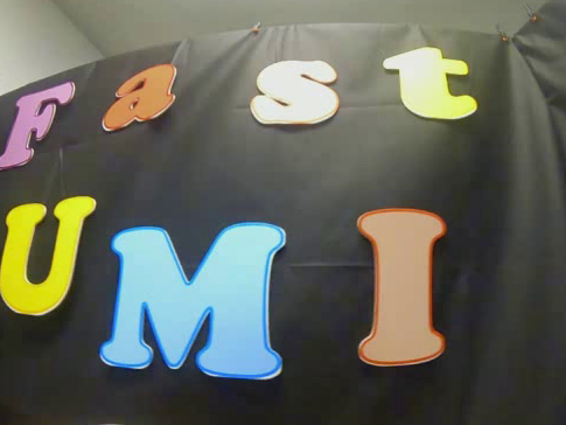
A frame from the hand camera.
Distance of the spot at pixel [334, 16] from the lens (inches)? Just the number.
51.5

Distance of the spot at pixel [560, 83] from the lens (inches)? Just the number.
24.5

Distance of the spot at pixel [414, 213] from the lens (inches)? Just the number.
24.3

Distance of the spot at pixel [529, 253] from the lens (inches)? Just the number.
21.5

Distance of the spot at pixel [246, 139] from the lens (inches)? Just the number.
29.4

